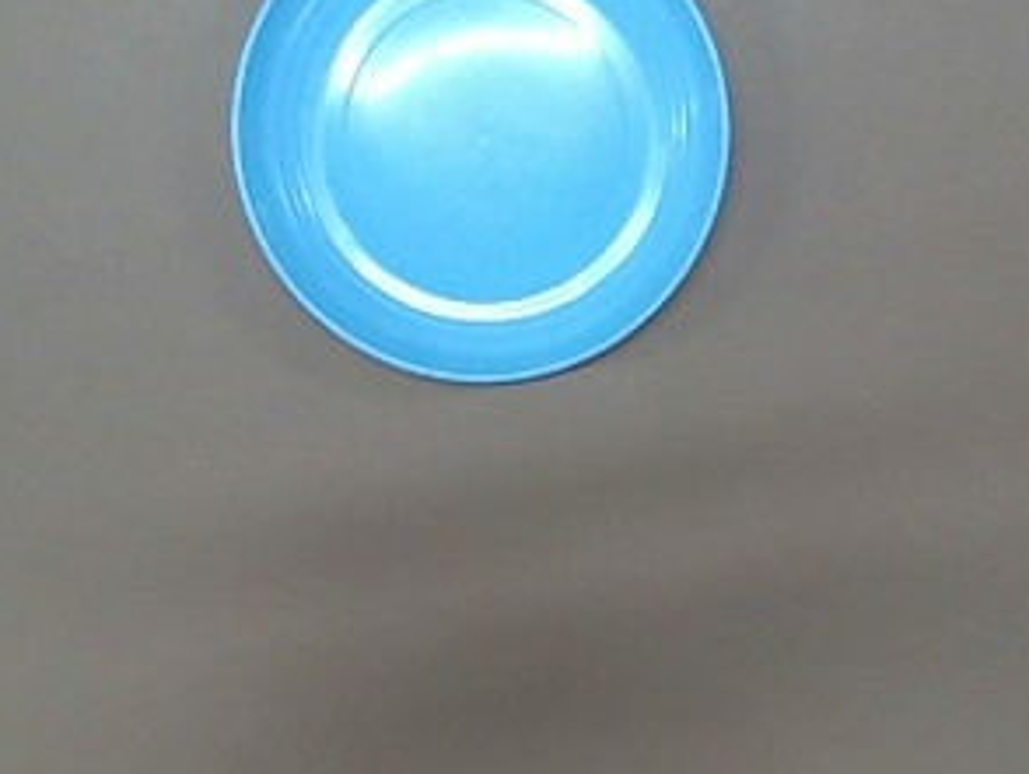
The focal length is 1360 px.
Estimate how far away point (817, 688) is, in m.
0.599
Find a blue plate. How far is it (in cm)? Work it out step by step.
Pixel: (484, 96)
Edges: (232, 131), (726, 131)
Span in pixels = 726 - 232 = 494 px
True span: about 19.8 cm
Depth = focal length * true span / span in pixels = 1360 * 19.8 / 494 = 54.5 cm
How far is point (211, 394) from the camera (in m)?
0.577
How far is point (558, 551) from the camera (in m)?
0.588
